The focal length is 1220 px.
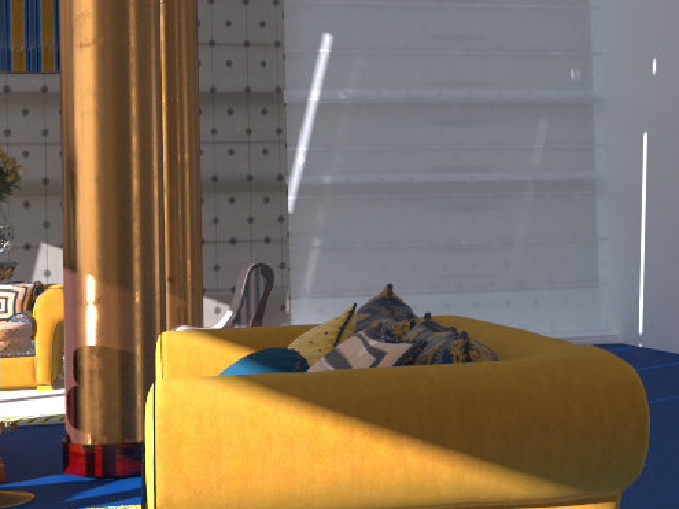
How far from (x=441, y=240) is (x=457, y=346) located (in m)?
9.98

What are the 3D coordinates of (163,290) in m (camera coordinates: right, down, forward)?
(-0.88, 0.18, 6.23)

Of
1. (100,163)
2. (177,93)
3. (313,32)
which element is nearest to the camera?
(100,163)

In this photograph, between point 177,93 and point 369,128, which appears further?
point 369,128

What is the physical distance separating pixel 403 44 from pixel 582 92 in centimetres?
202

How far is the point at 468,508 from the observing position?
8.15 feet

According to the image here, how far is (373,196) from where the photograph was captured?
41.1 ft

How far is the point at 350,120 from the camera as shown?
12.5 meters

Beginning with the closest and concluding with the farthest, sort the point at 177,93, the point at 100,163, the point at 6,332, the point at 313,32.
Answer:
the point at 6,332 → the point at 100,163 → the point at 177,93 → the point at 313,32

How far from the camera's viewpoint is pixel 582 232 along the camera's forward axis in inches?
508

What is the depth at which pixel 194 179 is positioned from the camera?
10664 mm

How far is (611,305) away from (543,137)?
194 centimetres

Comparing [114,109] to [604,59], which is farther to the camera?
[604,59]

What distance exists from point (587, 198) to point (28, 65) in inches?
232

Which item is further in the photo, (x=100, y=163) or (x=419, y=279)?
(x=419, y=279)

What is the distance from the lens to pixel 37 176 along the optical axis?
1214 centimetres

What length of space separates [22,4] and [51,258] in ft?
8.13

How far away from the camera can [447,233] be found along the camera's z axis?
12651 millimetres

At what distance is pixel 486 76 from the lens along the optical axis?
12.7 metres

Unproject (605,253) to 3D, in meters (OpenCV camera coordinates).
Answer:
(2.86, -0.01, 12.94)

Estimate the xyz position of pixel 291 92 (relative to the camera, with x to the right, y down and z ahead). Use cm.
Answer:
(-49, -165, 1238)

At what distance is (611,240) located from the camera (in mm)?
12863

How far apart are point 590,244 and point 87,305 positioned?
7.91 meters
